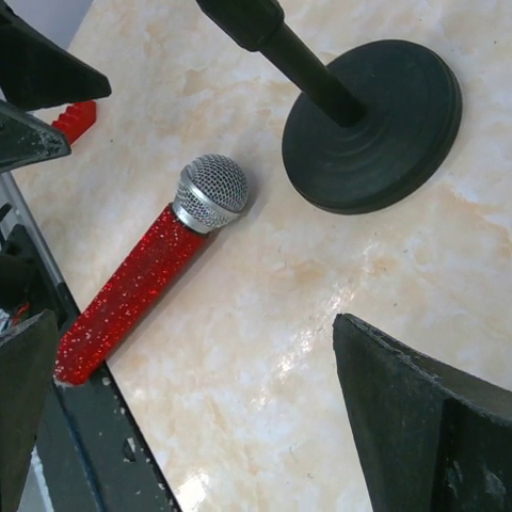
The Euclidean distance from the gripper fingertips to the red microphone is 17.2 cm.
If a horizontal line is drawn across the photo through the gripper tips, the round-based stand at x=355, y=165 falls above it.
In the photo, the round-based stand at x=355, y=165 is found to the right of the gripper.
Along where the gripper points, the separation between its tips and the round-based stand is 13.4 cm.
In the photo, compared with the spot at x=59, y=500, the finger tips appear higher.
